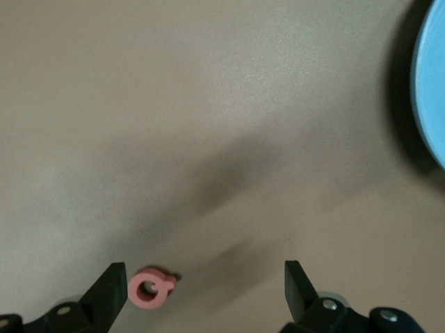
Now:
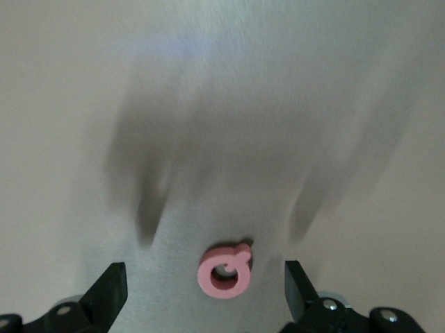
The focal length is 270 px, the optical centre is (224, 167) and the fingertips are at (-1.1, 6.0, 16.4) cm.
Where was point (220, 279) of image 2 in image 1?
[143, 292]
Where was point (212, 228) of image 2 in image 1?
[160, 254]
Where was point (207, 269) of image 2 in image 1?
[139, 279]
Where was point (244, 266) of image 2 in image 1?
[165, 291]
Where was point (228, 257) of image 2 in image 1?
[158, 280]
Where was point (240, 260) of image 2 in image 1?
[165, 286]
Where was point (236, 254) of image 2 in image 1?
[164, 281]
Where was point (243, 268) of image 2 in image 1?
[163, 292]
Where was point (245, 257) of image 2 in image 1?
[169, 286]
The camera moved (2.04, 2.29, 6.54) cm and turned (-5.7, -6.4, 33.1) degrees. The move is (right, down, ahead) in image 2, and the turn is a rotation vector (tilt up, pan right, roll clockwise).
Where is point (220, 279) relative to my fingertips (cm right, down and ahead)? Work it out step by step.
Match in image 1: (143, 292)
Lens distortion: small
Without the rotation = (143, 292) rotated by (5.7, 6.4, -33.1) degrees = (245, 275)
Parallax in x = 245 - 220 = 25 px
Pixels from centre = 245 - 224 = 21 px
Depth = (focal length · move right - pixels from centre · move ahead) / parallax = (270 · 2.04 - 21 · 6.54) / 25 = (550.8 - 137.34) / 25 = 413.46 / 25 = 16.5 cm
Right of the camera = (x - centre x) · depth / focal length = (220 - 224) · 16.5 / 270 = -0.2 cm
Down from the camera = (y - centre y) · depth / focal length = (279 - 167) · 16.5 / 270 = 6.8 cm
From the fingertips = (right, down, depth) - fingertips = (-0.2, 6.8, 16.5) - (-1.1, 6.0, 16.4) = (0.9, 0.8, 0.1) cm
If I closed now, would that point be between the fingertips? maybe
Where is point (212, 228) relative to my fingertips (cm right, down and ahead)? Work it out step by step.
Match in image 1: (160, 254)
Lens distortion: small
Without the rotation = (160, 254) rotated by (5.7, 6.4, -33.1) degrees = (239, 237)
Parallax in x = 239 - 212 = 27 px
Pixels from centre = 239 - 224 = 15 px
Depth = (focal length · move right - pixels from centre · move ahead) / parallax = (270 · 2.04 - 15 · 6.54) / 27 = (550.8 - 98.1) / 27 = 452.7 / 27 = 16.8 cm
Right of the camera = (x - centre x) · depth / focal length = (212 - 224) · 16.8 / 270 = -0.7 cm
Down from the camera = (y - centre y) · depth / focal length = (228 - 167) · 16.8 / 270 = 3.8 cm
From the fingertips = (right, down, depth) - fingertips = (-0.7, 3.8, 16.8) - (-1.1, 6.0, 16.4) = (0.4, -2.2, 0.4) cm
If I closed now, would that point be between the fingertips? no
